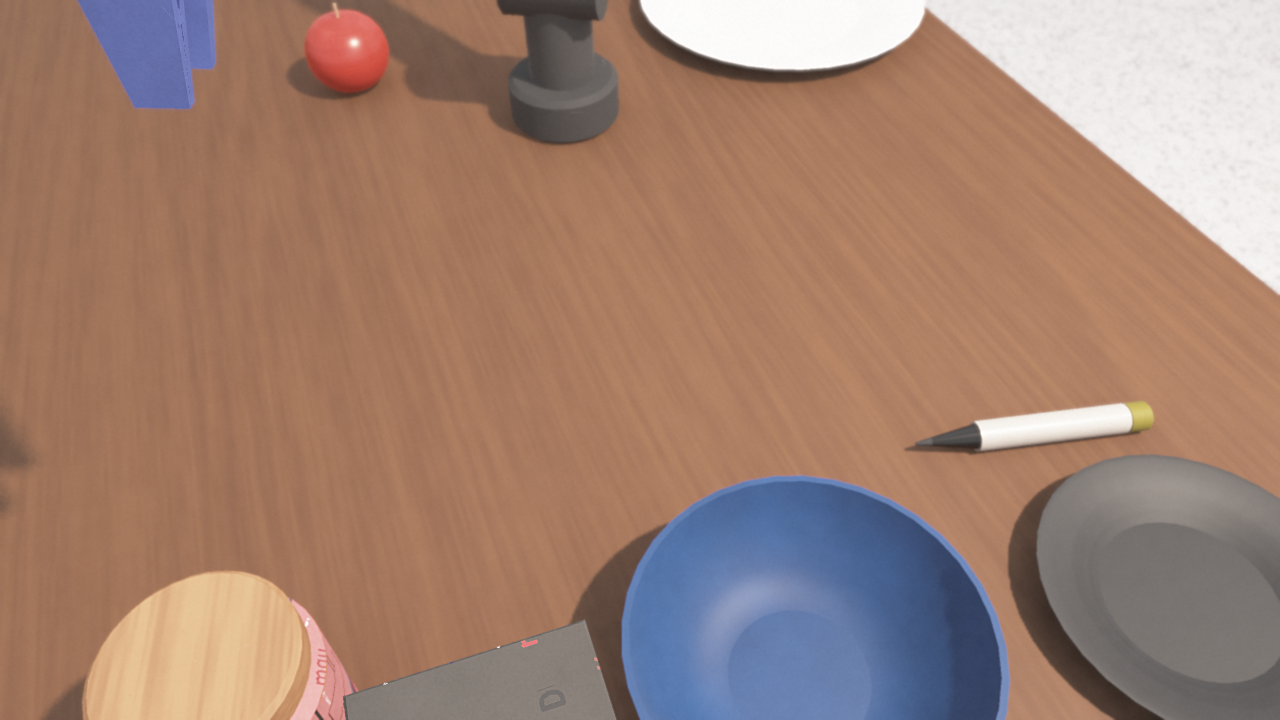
The estimated depth of the spot at column 654, row 526 from the camera is 0.451 metres.
Relative to the camera, the spot at column 848, row 438 sits at a depth of 0.485 metres.
For the marker at column 1047, row 427 versus the spot at column 1125, row 640, the deeper object is the marker at column 1047, row 427.
Taking depth into account, the plate at column 1169, row 583 and the marker at column 1047, row 427 are 0.091 metres apart.
Depth comparison of the plate at column 1169, row 583 and the spot at column 163, row 120: the farther is the spot at column 163, row 120.
Seen from the camera, the spot at column 230, row 575 lies at a depth of 0.309 metres.
